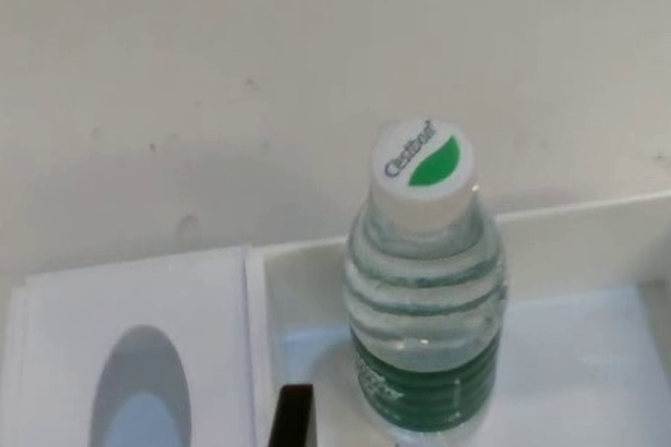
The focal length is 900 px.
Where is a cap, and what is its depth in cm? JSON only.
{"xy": [424, 161], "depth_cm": 26.5}
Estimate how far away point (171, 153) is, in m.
0.530
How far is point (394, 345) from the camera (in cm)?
31.9
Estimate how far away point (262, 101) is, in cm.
54.6
